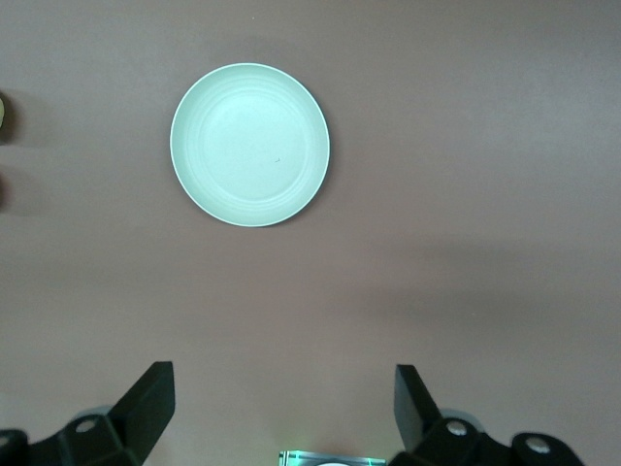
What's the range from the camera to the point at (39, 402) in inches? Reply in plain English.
It's about 25.9 inches away.
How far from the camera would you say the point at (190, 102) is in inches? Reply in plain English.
That's 20.7 inches.
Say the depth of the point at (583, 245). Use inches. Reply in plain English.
The depth is 22.5 inches.
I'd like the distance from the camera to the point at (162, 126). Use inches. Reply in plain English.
Looks like 21.7 inches.
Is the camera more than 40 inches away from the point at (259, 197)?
No
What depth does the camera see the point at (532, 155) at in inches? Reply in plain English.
The point at (532, 155) sits about 21.5 inches away.
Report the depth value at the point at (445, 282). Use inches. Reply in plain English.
Estimated at 23.2 inches.
